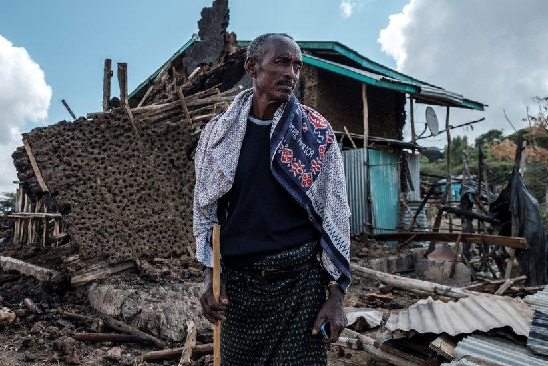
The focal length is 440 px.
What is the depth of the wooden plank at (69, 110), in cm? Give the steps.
Edge pixels: (61, 99), (75, 119)
True size ≈ 41.6 cm
Apparent size = √((75 - 61)² + (119 - 99)²) = 24 px
Distance = focal length · true size / apparent size = 440 · 41.6 / 24 = 762.7 cm
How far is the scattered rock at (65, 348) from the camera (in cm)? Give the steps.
Edge pixels: (62, 336), (69, 364)
True size ≈ 28.2 cm
Apparent size = √((69 - 62)² + (364 - 336)²) = 29 px
Distance = focal length · true size / apparent size = 440 · 28.2 / 29 = 427.9 cm
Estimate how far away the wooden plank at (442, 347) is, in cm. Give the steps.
Edge pixels: (429, 344), (453, 358)
True size ≈ 20.1 cm
Apparent size = √((453 - 429)² + (358 - 344)²) = 28 px
Distance = focal length · true size / apparent size = 440 · 20.1 / 28 = 315.9 cm
